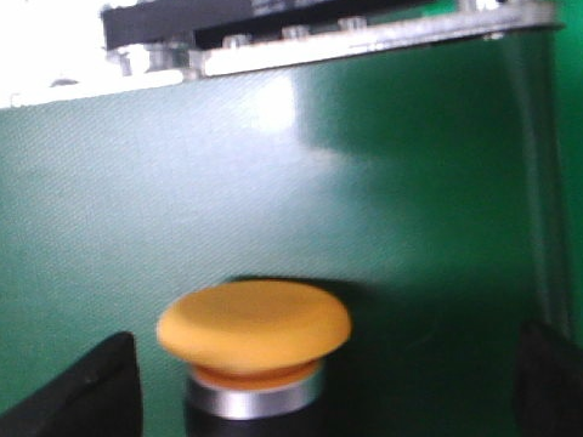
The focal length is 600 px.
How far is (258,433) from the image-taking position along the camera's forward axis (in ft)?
0.40

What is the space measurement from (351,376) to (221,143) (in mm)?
64

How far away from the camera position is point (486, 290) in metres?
0.14

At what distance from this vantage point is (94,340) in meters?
0.15

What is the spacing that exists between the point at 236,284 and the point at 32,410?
62 mm

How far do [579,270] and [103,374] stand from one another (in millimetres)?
160

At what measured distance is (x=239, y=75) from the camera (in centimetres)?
14.0

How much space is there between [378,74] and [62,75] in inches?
5.13

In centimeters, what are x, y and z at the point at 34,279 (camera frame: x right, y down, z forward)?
(-6.4, 1.5, 15.4)

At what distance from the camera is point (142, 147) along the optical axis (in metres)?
0.15

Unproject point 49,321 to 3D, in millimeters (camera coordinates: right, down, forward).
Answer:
(-60, 26, 155)

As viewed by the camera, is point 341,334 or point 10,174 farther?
point 10,174

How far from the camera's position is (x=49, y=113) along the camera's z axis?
0.15m

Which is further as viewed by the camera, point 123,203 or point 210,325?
point 123,203

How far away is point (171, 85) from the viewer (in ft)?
0.47

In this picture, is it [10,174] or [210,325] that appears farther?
[10,174]

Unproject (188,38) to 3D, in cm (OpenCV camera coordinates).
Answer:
(-2.8, -4.9, 16.5)

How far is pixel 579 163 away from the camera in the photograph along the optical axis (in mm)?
193

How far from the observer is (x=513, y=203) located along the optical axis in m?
0.13

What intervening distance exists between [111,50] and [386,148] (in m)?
0.09

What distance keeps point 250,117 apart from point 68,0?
0.11 metres
